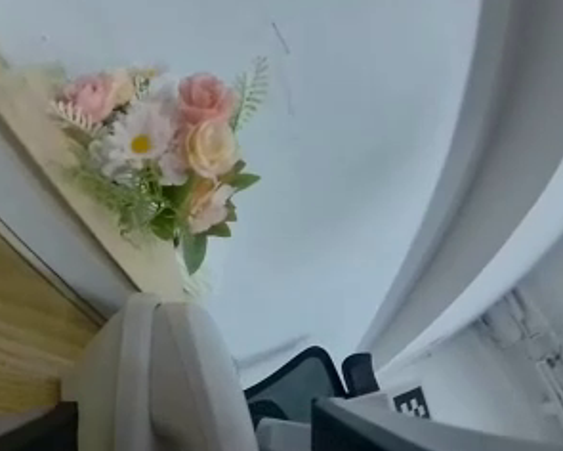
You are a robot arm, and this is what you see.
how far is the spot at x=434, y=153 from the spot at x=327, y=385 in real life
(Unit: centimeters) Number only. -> 90.4
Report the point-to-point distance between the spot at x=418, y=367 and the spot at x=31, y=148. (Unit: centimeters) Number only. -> 356.2
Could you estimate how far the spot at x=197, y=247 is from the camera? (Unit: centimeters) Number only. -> 22.9
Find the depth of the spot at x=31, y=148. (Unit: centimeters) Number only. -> 10.0
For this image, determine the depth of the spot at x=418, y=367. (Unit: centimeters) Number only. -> 287.4
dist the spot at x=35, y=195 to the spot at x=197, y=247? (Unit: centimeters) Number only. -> 13.4
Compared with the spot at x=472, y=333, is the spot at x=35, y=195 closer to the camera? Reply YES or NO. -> YES.
